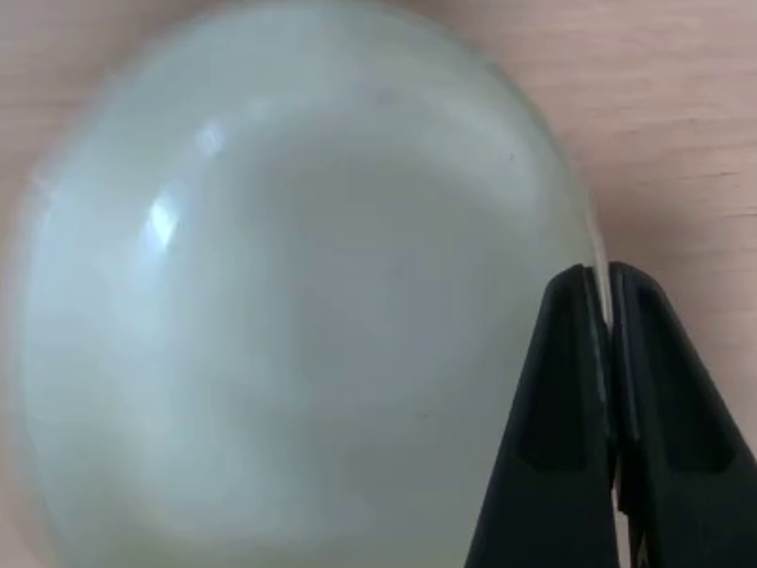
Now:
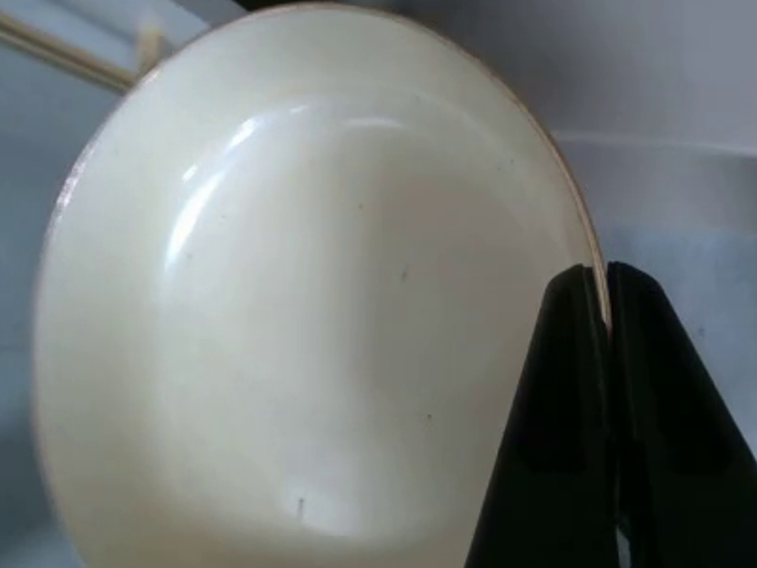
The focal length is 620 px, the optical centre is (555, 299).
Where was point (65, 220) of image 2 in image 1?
moved
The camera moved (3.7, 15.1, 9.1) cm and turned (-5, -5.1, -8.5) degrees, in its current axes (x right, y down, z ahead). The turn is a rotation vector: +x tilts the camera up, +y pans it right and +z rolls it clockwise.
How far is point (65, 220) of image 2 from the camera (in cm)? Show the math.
Match in image 1: it moved, so can't triangulate
Depth by eye ≈ 16.2 cm
